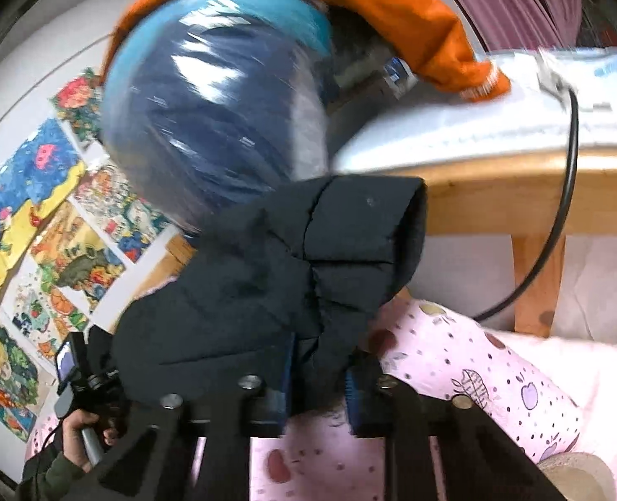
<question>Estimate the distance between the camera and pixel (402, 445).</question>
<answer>The distance from the camera to pixel (402, 445) comes out to 4.8 cm.</answer>
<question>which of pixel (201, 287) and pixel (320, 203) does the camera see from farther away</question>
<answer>Depth comparison of pixel (201, 287) and pixel (320, 203): the farther is pixel (201, 287).</answer>
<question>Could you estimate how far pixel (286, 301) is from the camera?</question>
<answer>The camera is separated from pixel (286, 301) by 10.9 cm.</answer>
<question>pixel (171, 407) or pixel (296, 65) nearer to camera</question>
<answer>Between pixel (296, 65) and pixel (171, 407), the nearer to the camera turns out to be pixel (171, 407).</answer>
